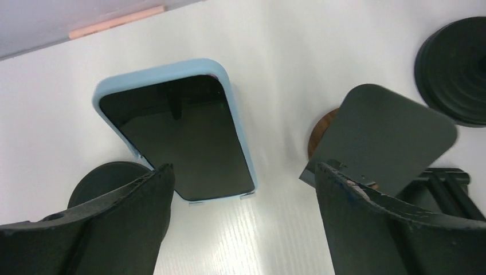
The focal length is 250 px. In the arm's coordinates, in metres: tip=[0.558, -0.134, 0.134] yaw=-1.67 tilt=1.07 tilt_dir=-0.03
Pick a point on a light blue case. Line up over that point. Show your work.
Light blue case: at (196, 67)
Going straight down, the gripper lands at: (252, 173)
Error right in the image ~ -0.019 m
Error up in the image ~ 0.049 m
Image right, in the arm's axes = (cos(yaw), sin(yaw)) = (cos(-1.67), sin(-1.67)) = (-0.099, -0.995)
Image up, in the arm's axes = (-sin(yaw), cos(yaw)) = (0.995, -0.099)
Move = error right * image right + error up * image up = -0.019 * (-0.099, -0.995) + 0.049 * (0.995, -0.099) = (0.051, 0.014) m
Target = tip + move = (0.558, -0.134) + (0.051, 0.014) = (0.609, -0.120) m
Length of the move = sqrt(0.051**2 + 0.014**2) = 0.053 m
Already lined up (within 0.02 m)? 0.053 >= 0.02, so no
